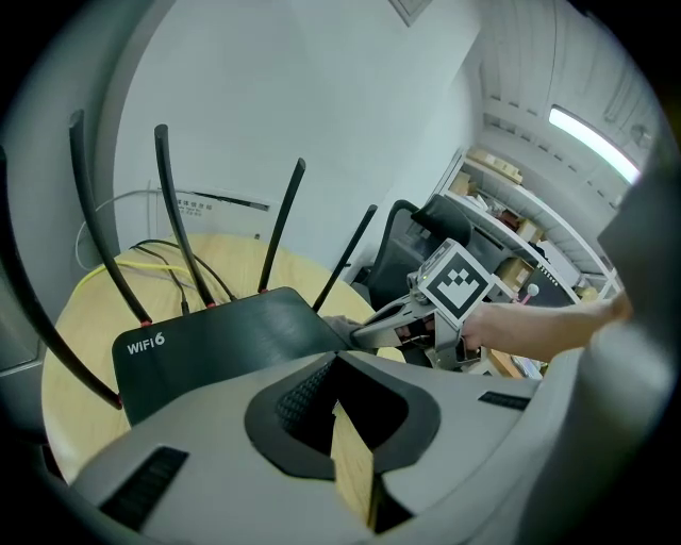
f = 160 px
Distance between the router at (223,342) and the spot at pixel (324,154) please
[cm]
approx. 51.8 cm

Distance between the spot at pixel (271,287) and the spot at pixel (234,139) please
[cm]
approx. 34.8 cm

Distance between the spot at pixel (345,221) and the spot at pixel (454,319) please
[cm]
approx. 60.9 cm

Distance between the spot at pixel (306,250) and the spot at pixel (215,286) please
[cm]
approx. 44.1 cm

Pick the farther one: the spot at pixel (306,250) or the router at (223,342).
the spot at pixel (306,250)

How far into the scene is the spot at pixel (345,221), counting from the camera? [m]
approx. 0.687 m

